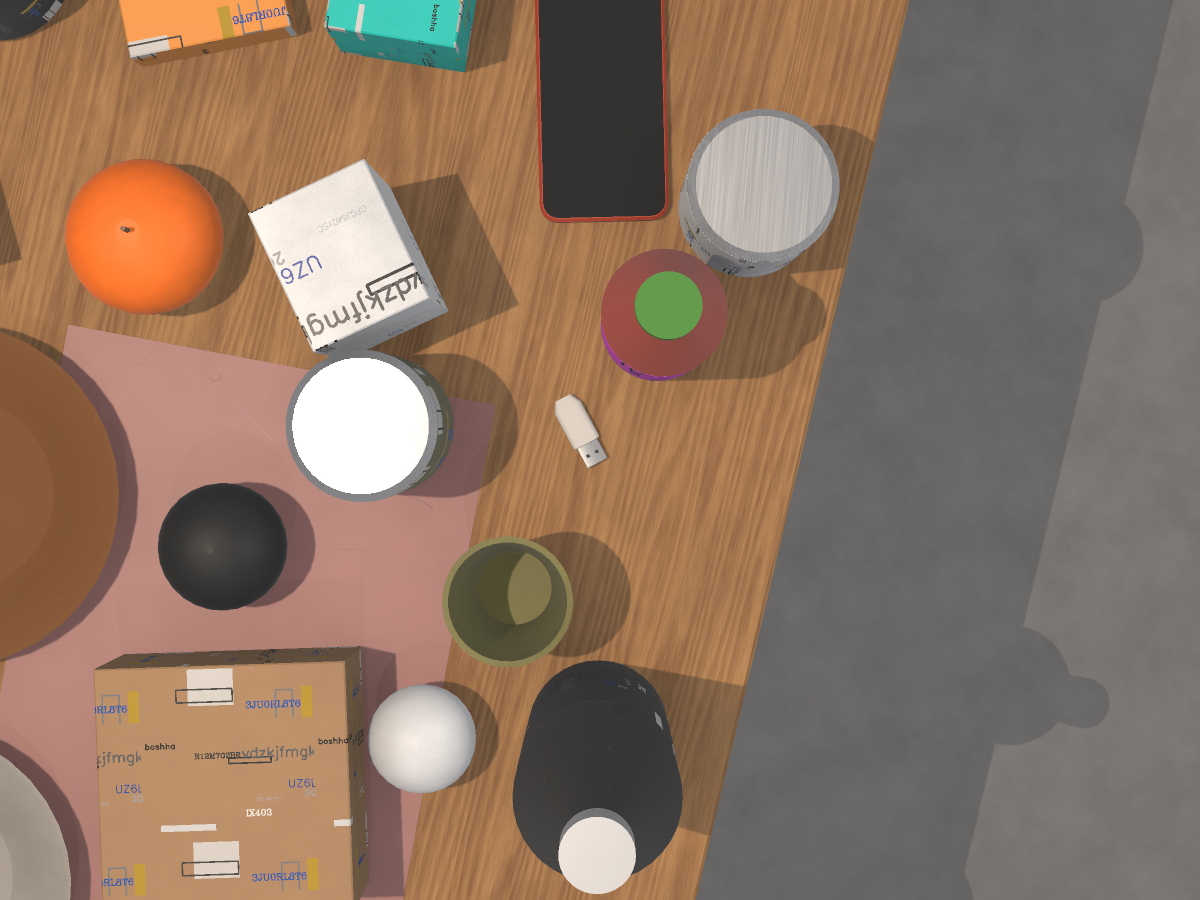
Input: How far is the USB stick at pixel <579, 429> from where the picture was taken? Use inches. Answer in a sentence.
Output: The depth is 41 inches.
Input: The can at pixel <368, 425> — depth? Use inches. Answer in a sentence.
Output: Its depth is about 37 inches.
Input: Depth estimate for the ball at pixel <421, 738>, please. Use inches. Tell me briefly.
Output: 39 inches.
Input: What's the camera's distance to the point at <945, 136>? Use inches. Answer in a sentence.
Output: The point at <945, 136> sits about 76 inches away.
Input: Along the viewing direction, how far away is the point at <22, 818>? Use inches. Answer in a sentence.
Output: I'd estimate 41 inches.
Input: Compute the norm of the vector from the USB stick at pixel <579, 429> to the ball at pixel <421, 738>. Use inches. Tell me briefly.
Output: Close to 7 inches.
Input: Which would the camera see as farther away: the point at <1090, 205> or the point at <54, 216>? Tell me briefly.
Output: Looks like the point at <1090, 205>.
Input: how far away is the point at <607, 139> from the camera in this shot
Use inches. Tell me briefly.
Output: Looks like 41 inches.
